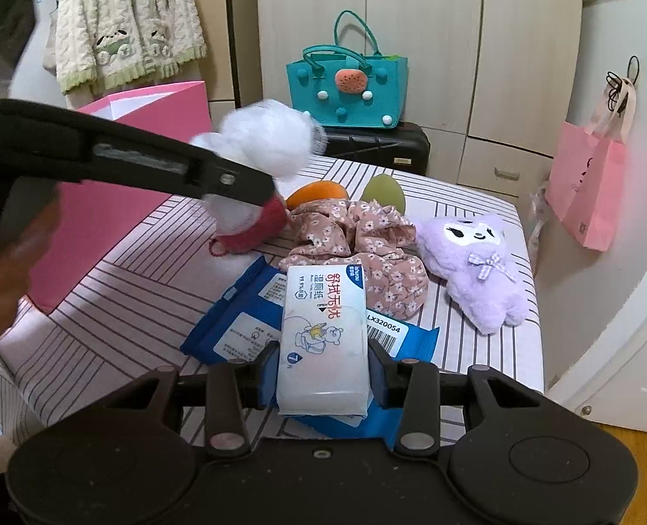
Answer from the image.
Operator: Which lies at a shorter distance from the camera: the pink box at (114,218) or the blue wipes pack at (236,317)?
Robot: The blue wipes pack
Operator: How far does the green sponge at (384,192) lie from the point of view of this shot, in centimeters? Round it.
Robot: About 25 centimeters
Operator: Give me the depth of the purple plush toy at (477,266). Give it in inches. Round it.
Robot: About 7 inches
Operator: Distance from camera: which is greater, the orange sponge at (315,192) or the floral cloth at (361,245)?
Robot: The orange sponge
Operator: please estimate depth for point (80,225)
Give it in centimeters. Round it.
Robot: About 21 centimeters
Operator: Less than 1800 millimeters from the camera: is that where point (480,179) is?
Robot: Yes
